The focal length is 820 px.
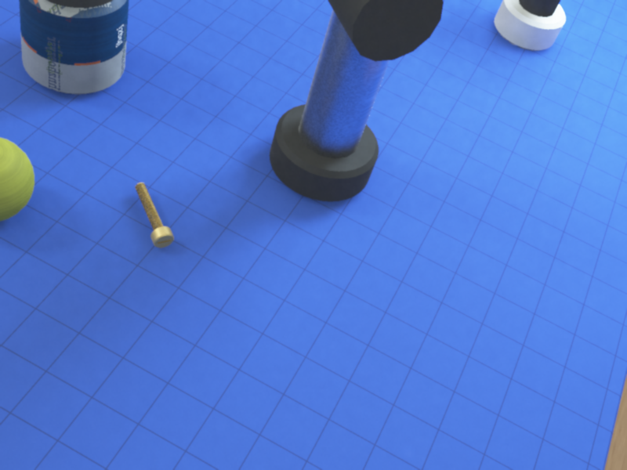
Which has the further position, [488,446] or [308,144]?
[308,144]

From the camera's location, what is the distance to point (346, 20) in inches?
21.00

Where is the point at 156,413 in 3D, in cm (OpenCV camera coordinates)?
(-9.8, 11.1, 51.2)

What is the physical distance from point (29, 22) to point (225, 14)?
215mm

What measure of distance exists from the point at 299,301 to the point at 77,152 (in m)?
0.210

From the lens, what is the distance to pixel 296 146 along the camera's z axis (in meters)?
0.642

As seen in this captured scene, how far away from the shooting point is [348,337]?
581mm

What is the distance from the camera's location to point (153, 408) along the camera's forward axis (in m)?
0.513

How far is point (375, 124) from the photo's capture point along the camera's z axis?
0.734m

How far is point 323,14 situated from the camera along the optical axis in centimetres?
82.4

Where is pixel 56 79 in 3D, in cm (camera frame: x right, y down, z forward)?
(-20.4, -12.4, 65.4)

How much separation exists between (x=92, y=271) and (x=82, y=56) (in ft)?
0.593

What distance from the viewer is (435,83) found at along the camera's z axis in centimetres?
79.3

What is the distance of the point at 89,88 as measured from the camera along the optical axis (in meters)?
0.667

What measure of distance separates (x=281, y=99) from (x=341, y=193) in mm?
126

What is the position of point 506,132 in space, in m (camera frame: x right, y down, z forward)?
(0.181, -0.096, 0.769)

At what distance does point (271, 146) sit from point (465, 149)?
187 mm

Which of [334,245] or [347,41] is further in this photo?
[334,245]

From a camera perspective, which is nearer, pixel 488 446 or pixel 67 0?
pixel 488 446

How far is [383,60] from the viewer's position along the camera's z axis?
0.560 metres

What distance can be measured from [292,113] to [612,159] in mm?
323
